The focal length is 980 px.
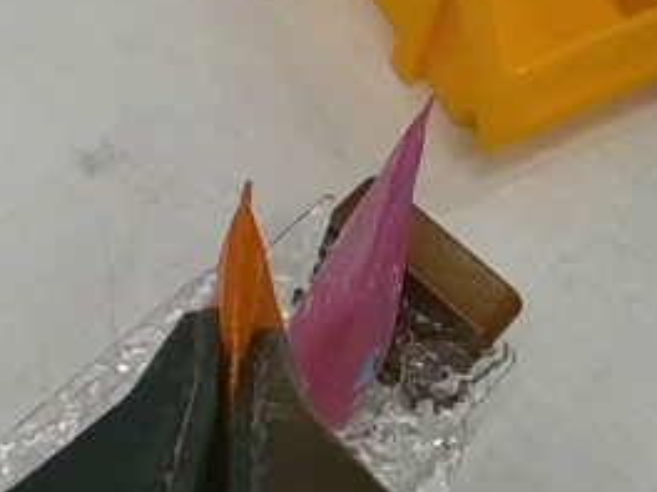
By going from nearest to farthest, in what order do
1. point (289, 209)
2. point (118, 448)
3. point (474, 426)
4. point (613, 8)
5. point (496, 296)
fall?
1. point (118, 448)
2. point (496, 296)
3. point (474, 426)
4. point (289, 209)
5. point (613, 8)

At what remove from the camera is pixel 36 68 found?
387 mm

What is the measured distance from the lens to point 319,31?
0.414 m

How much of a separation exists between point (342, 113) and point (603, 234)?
0.373 ft

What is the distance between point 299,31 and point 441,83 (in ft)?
0.217

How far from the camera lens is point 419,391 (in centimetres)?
29.2

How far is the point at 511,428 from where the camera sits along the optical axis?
35.1cm

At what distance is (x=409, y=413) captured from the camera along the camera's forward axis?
342mm

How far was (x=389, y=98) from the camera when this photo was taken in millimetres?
405

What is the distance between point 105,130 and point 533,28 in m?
0.188

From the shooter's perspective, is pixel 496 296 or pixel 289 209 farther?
pixel 289 209

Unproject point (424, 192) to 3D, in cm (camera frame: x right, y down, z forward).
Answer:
(3.7, -2.1, 38.8)

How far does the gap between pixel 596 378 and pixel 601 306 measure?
1.14 inches

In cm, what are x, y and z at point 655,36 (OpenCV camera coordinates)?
(12.7, -8.2, 38.6)

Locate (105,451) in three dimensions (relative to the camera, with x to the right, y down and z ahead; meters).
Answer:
(-0.021, 0.020, 0.092)

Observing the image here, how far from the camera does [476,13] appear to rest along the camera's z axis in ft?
1.118

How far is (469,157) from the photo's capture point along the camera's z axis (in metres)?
0.397

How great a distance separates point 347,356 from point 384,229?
51 mm

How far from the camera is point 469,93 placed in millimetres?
372

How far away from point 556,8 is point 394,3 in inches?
3.08

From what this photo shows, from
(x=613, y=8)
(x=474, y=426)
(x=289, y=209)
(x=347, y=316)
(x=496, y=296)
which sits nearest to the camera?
(x=347, y=316)

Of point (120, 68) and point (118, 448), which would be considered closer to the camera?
point (118, 448)
